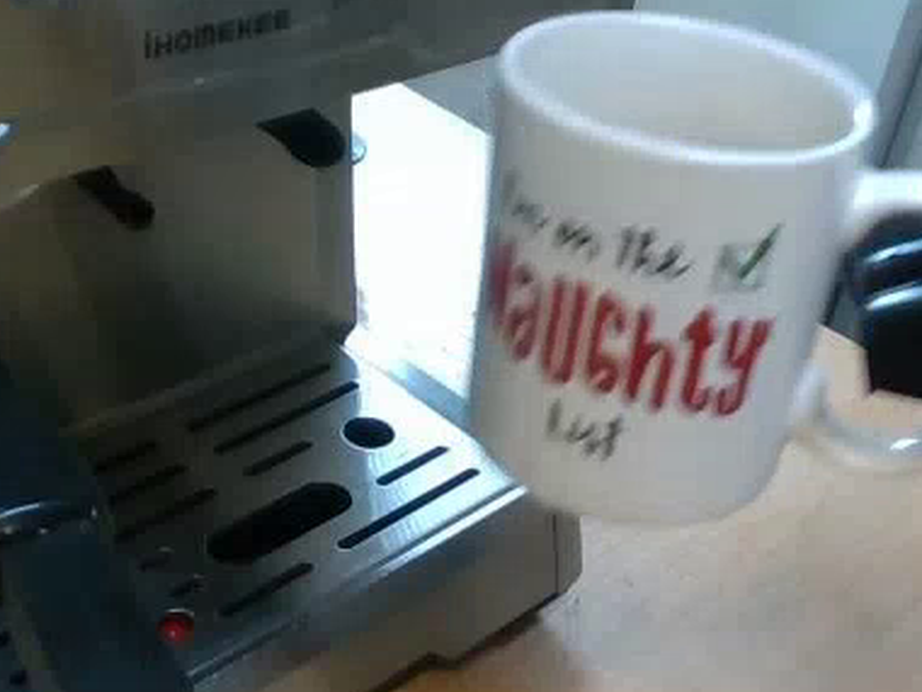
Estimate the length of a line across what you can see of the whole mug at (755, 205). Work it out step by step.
Real size ≈ 11.0 cm
Endpoints: (728, 510), (770, 40)
Apparent size = √((770 − 728)² + (510 − 40)²) = 472 px
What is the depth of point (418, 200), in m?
0.78
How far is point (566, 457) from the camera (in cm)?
33.5
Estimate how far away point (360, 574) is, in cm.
47.2
